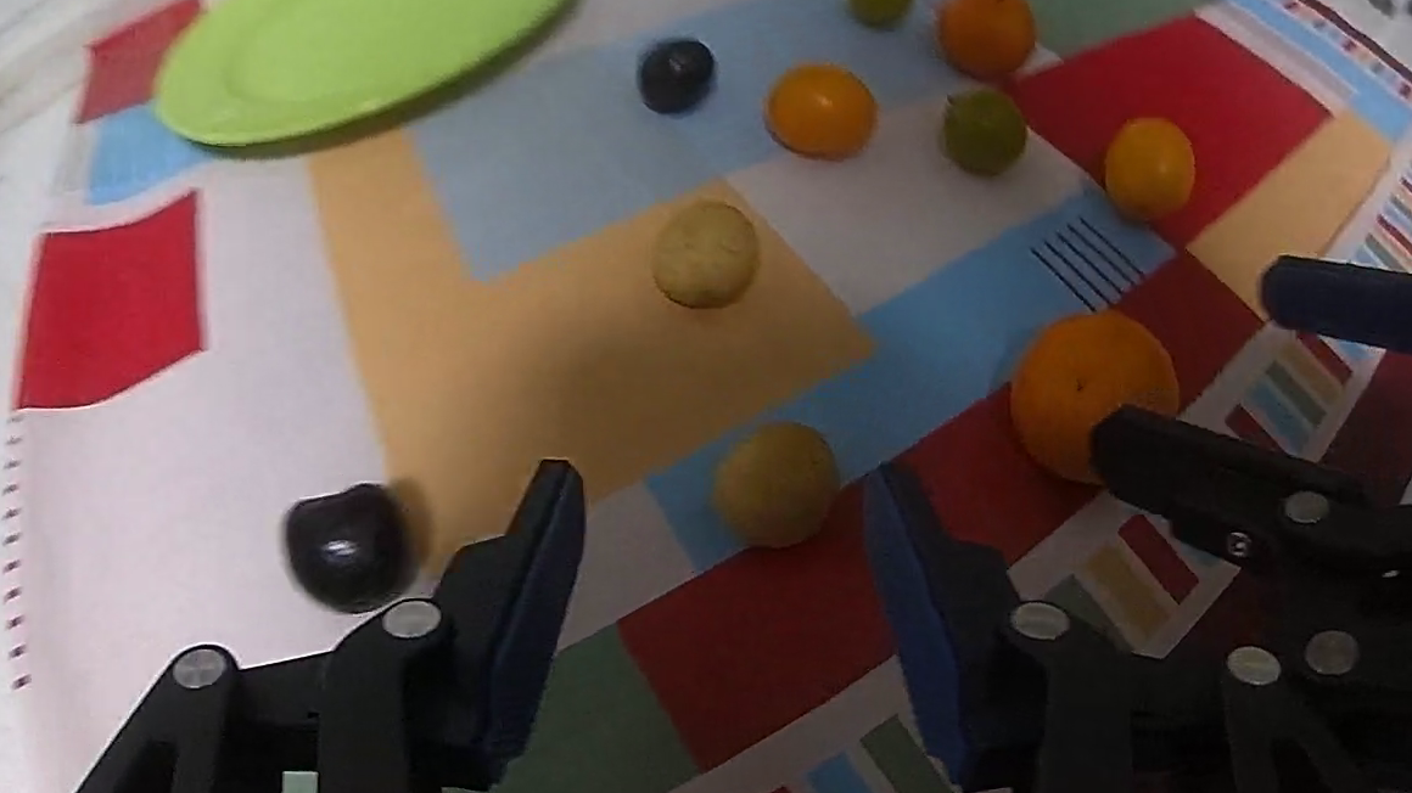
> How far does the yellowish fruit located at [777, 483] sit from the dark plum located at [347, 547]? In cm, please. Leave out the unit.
9.1
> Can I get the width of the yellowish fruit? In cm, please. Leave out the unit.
2.7
